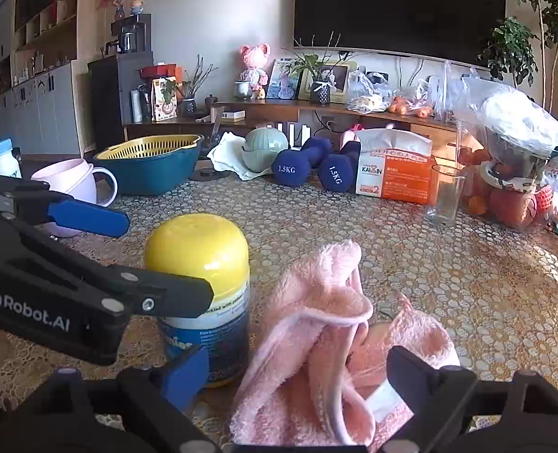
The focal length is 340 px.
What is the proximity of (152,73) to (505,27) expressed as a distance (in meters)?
2.261

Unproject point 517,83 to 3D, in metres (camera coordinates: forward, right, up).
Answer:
(1.305, 1.150, 0.763)

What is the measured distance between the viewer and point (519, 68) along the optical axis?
122.0cm

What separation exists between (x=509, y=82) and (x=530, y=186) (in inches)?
55.03

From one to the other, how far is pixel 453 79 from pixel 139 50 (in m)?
2.224

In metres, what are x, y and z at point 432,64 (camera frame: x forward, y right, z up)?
(1.604, 0.809, 0.915)

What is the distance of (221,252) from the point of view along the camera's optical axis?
0.578 feet

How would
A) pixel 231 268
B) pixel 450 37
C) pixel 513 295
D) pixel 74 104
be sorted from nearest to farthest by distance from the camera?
pixel 231 268 < pixel 513 295 < pixel 450 37 < pixel 74 104

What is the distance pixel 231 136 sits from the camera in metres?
0.677

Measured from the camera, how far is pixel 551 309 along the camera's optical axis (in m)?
0.275

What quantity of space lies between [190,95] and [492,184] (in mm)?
2282

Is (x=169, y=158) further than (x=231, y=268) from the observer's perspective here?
Yes

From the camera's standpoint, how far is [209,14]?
6.796 ft

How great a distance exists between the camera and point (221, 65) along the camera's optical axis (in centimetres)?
218.1

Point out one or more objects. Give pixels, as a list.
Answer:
- crumpled pink cloth (326, 348)

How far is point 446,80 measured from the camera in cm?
152.9

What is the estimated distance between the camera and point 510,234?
0.433 m
